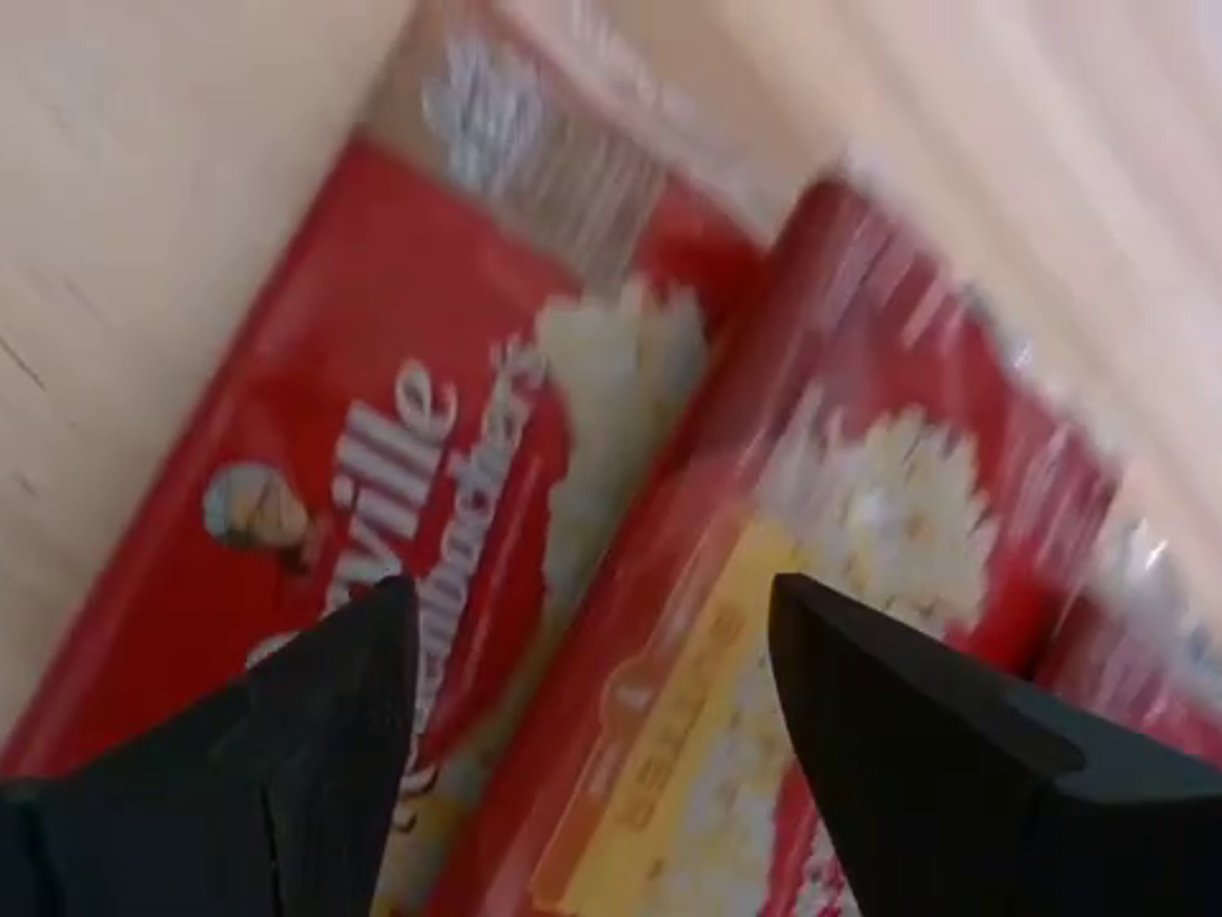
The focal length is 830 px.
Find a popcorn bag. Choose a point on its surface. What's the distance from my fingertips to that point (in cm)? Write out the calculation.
Where the fingertips would meet: at (604, 602), depth ≈ 10.9 cm
Popcorn bag: at (439, 416), depth ≈ 11.7 cm
Forward = object depth - fingertip depth = 11.7 - 10.9 = 0.8 cm
Right of the fingertips ≈ -2.3 cm
Down from the fingertips ≈ -2.5 cm
Total distance = √(forward² + right² + down²) = √(0.8² + (-2.3)² + (-2.5)²) = 3.5 cm
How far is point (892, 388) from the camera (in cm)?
13.4
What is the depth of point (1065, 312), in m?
0.176
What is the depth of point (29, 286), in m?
0.114
